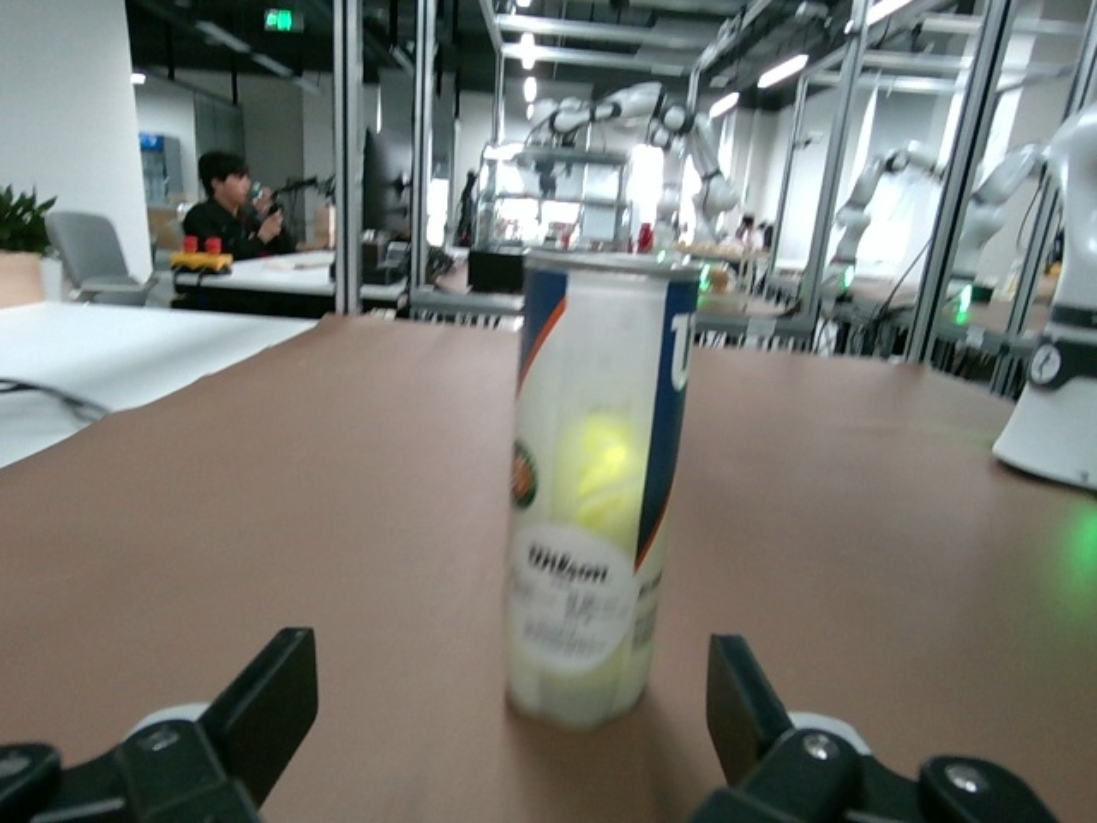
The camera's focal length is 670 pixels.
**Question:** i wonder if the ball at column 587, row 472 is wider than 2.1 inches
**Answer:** No.

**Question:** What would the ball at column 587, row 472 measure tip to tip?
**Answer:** 2.0 inches.

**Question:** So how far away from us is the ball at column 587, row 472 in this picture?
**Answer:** 10.5 inches.

